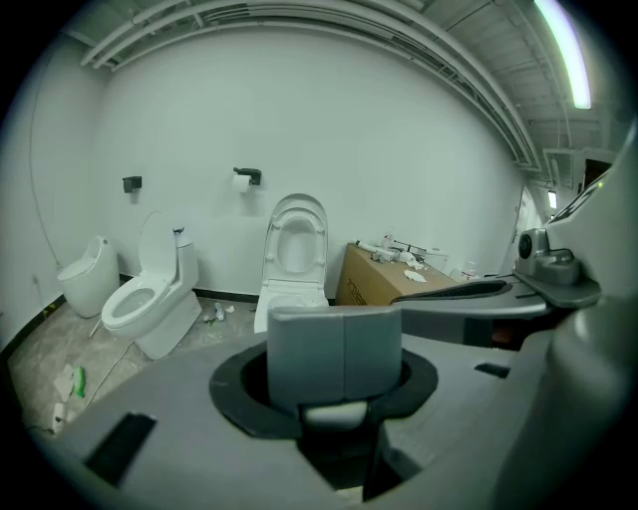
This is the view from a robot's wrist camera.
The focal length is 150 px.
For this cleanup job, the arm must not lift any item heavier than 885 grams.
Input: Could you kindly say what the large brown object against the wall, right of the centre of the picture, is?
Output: It is a cardboard box with some clutter on top.
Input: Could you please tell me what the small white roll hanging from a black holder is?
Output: A toilet paper roll
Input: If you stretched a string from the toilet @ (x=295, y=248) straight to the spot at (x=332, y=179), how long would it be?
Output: 576 mm
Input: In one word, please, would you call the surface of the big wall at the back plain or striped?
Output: Plain
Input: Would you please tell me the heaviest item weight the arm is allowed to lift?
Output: 885 grams
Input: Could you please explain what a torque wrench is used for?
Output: It is used to tighten a bolt or nut to a chosen amount of torque.
